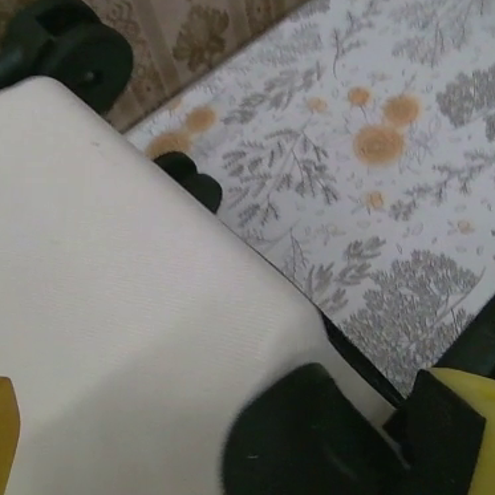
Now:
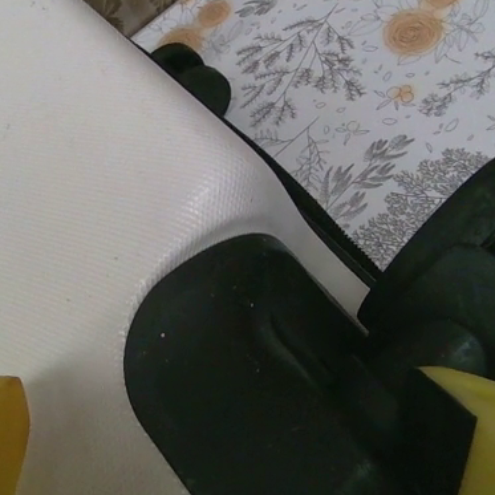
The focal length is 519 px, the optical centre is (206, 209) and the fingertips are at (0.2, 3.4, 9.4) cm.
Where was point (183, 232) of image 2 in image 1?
[260, 369]
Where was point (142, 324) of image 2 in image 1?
[235, 446]
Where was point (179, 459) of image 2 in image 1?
out of view
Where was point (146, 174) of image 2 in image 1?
[225, 317]
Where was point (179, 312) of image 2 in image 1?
[263, 437]
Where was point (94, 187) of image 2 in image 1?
[181, 326]
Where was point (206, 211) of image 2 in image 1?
[277, 350]
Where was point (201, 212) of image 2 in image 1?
[274, 351]
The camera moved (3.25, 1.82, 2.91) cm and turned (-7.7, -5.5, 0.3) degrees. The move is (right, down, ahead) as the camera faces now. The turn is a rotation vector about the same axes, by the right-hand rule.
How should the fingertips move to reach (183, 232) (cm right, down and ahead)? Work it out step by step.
Same point in image 1: (260, 369)
Lens distortion: small
Corrected for the turn = (260, 369) rotated by (7.7, 5.5, -0.3) degrees = (309, 297)
Parallax in x = 309 - 183 = 126 px
Pixels from centre = 309 - 206 = 103 px
Depth = (focal length * move right - pixels from centre * move ahead) / parallax = (519 * 3.25 - 103 * 2.91) / 126 = (1686.75 - 299.73) / 126 = 1387.02 / 126 = 11.0 cm
Right of the camera = (x - centre x) * depth / focal length = (183 - 206) * 11.0 / 519 = -0.5 cm
Down from the camera = (y - centre y) * depth / focal length = (232 - 209) * 11.0 / 519 = 0.5 cm
From the fingertips = (right, down, depth) - fingertips = (-0.5, 0.5, 11.0) - (0.2, 3.4, 9.4) = (-0.7, -2.9, 1.6) cm
Would closing now pinch that exact spot? no
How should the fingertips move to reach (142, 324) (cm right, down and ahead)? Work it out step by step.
Same point in image 1: (235, 446)
Lens distortion: small
Corrected for the turn = (235, 446) rotated by (7.7, 5.5, -0.3) degrees = (284, 368)
Parallax in x = 284 - 142 = 142 px
Pixels from centre = 284 - 206 = 78 px
Depth = (focal length * move right - pixels from centre * move ahead) / parallax = (519 * 3.25 - 78 * 2.91) / 142 = (1686.75 - 226.98) / 142 = 1459.77 / 142 = 10.3 cm
Right of the camera = (x - centre x) * depth / focal length = (142 - 206) * 10.3 / 519 = -1.3 cm
Down from the camera = (y - centre y) * depth / focal length = (324 - 209) * 10.3 / 519 = 2.3 cm
From the fingertips = (right, down, depth) - fingertips = (-1.3, 2.3, 10.3) - (0.2, 3.4, 9.4) = (-1.5, -1.1, 0.9) cm
Would closing now pinch that exact spot? maybe
